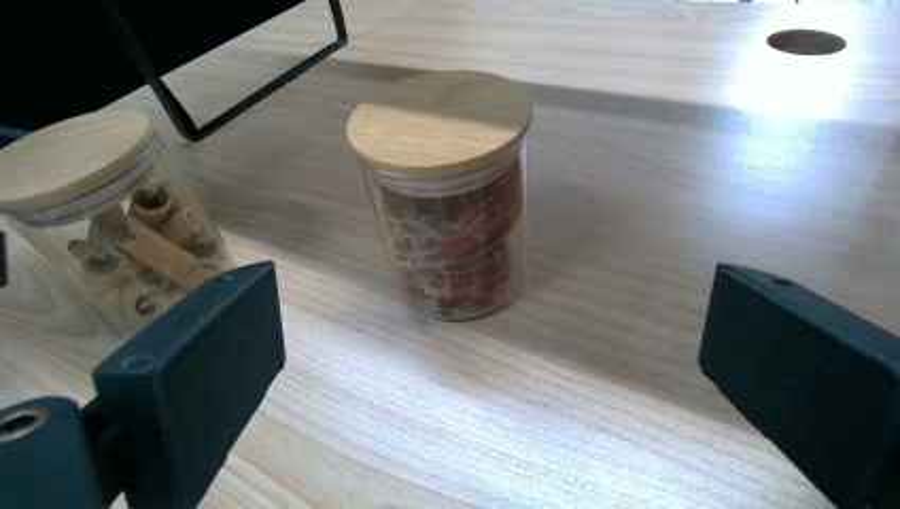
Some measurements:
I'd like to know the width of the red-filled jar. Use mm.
~57 millimetres
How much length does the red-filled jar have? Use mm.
~97 millimetres
